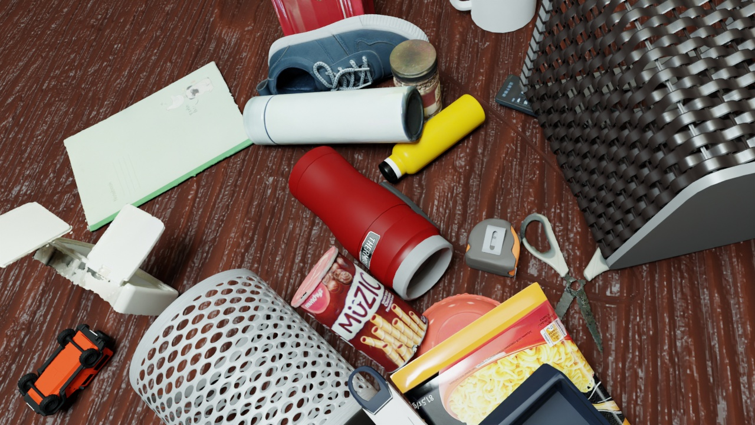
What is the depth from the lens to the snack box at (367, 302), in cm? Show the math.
Opposite edges: (307, 273), (417, 350)
Real span across the view ≈ 13.4 cm
Span in pixels = √((417 - 307)² + (350 - 273)²) = 134 px
Focal length ≈ 540 px
Distance from the camera = focal length × real span / span in pixels = 540 × 13.4 / 134 = 54.0 cm
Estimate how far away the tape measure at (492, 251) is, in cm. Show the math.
Opposite edges: (496, 218), (496, 274)
Real span across the view ≈ 6.2 cm
Span in pixels = 274 - 218 = 56 px
Distance from the camera = focal length × real span / span in pixels = 540 × 6.2 / 56 = 59.8 cm
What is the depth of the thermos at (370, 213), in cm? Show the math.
Opposite edges: (305, 152), (436, 282)
Real span across the view ≈ 21.1 cm
Span in pixels = √((436 - 305)² + (282 - 152)²) = 185 px
Distance from the camera = focal length × real span / span in pixels = 540 × 21.1 / 185 = 61.6 cm
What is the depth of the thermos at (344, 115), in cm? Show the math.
Opposite edges: (243, 117), (423, 114)
Real span across the view ≈ 22.6 cm
Span in pixels = √((423 - 243)² + (117 - 114)²) = 180 px
Distance from the camera = focal length × real span / span in pixels = 540 × 22.6 / 180 = 67.8 cm
